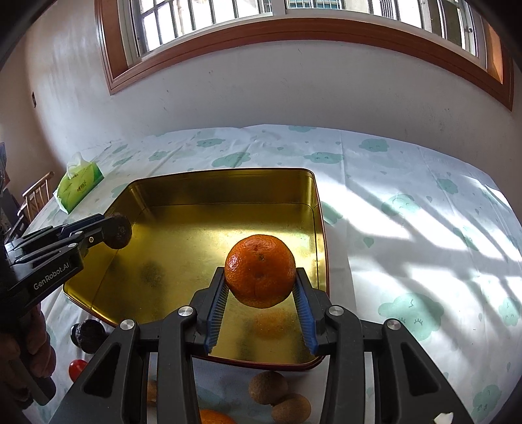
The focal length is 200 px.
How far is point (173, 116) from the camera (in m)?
0.616
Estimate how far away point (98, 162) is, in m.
0.499
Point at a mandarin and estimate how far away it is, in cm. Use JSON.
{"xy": [260, 265], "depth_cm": 9.9}
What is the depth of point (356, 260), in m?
0.169
